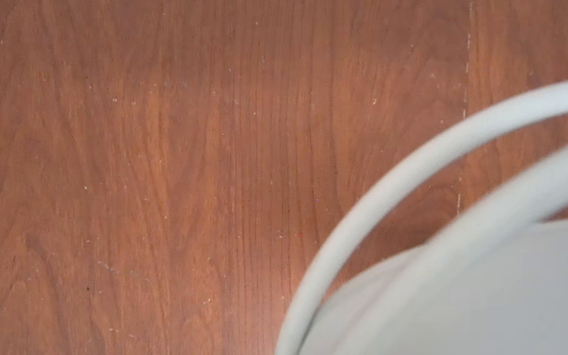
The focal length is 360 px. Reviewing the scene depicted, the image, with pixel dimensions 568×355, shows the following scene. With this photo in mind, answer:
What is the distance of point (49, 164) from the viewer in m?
0.215

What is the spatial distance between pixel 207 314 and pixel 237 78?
13.0cm

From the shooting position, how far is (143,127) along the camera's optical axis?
0.700ft

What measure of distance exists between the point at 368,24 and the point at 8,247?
0.242 metres

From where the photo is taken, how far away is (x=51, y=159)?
0.705 ft

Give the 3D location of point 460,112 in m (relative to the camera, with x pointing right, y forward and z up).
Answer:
(0.101, 0.209, 0.034)

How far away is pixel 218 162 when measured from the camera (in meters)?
0.213

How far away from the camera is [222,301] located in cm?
21.4

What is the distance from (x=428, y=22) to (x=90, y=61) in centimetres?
19.4

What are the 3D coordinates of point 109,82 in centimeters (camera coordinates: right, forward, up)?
(-10.0, 21.3, 5.0)

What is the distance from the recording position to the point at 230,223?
213 mm

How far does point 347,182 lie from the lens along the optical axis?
0.693 ft

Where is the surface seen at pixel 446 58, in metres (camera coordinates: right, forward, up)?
(0.092, 0.209, 0.063)

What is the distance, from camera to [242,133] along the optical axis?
0.696 ft

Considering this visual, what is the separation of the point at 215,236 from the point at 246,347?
0.064m

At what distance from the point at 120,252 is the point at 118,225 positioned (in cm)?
1.5

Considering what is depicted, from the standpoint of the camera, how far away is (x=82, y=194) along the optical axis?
21.5 centimetres
